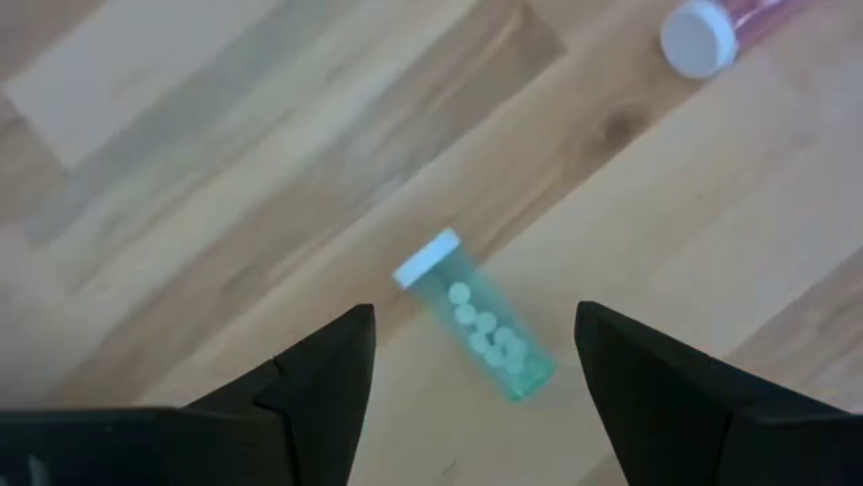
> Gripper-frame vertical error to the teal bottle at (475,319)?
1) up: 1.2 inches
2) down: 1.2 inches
2
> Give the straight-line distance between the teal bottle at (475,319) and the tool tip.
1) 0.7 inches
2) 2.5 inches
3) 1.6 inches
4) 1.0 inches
2
